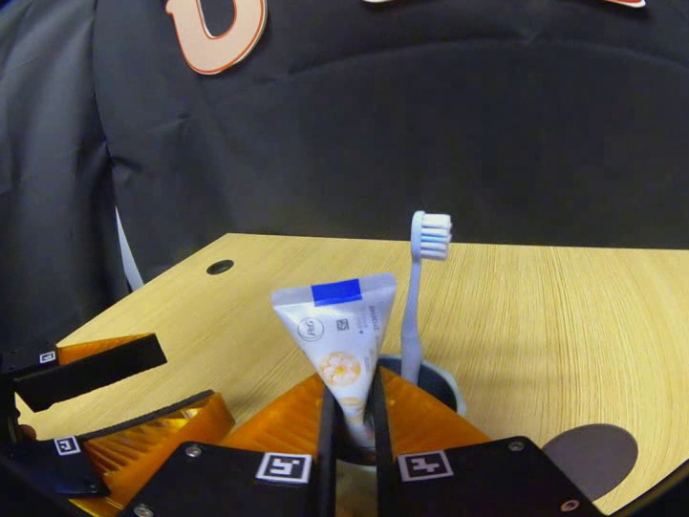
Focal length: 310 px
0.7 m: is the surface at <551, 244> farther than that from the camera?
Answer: no
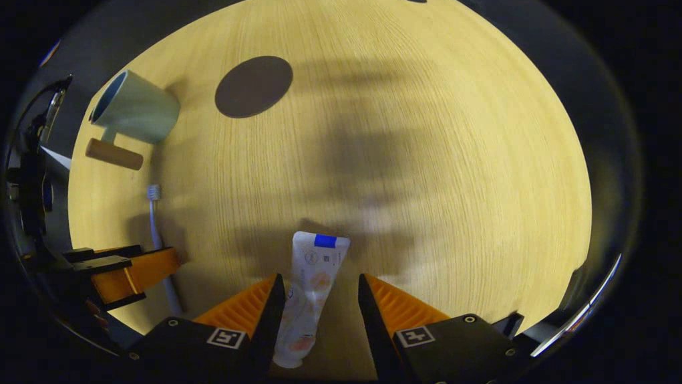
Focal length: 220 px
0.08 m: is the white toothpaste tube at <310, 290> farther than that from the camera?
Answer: yes
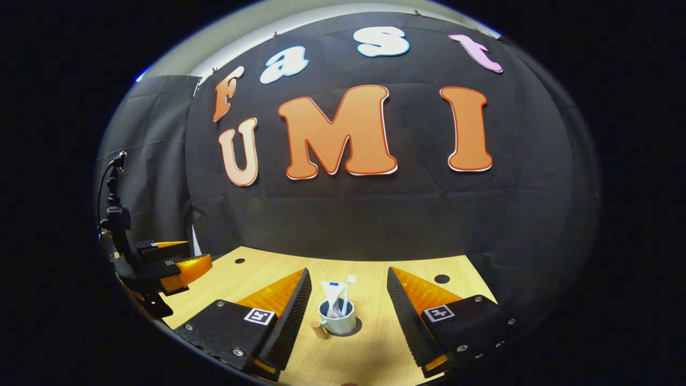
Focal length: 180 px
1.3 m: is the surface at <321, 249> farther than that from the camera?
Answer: no
